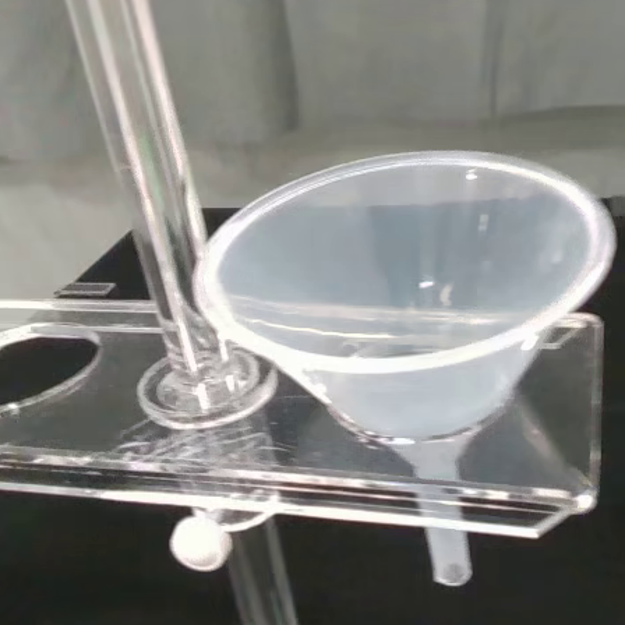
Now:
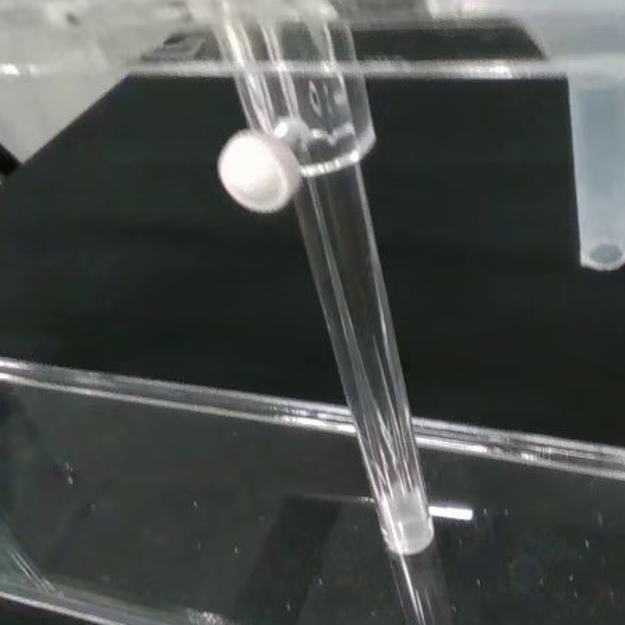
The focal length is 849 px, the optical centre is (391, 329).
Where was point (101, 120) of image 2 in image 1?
[22, 363]
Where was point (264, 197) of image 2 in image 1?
[206, 563]
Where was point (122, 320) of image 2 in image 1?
[46, 574]
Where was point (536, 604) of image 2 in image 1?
out of view
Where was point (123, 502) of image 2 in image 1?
out of view
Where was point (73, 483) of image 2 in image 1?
out of view
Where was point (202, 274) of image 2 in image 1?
[122, 525]
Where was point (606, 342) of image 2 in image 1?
[476, 589]
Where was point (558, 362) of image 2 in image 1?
[437, 608]
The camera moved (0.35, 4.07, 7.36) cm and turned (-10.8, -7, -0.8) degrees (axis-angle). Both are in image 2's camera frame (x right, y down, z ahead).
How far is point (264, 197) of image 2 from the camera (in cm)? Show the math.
In image 1: (206, 563)
Lens distortion: small
Without the rotation = (206, 563) rotated by (10.8, 7, 0.8) degrees = (315, 393)
Disparity in y = 393 - 197 = 196 px
Pixels from centre = 393 - 329 = 64 px
Depth = (focal length * move down - pixels from centre * move ahead) / disparity = (849 * 4.07 - 64 * 7.36) / 196 = (3455.43 - 471.04) / 196 = 2984.39 / 196 = 15.2 cm
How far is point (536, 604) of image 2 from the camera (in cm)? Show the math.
In image 1: out of view, so can't triangulate
Depth: about 25.1 cm
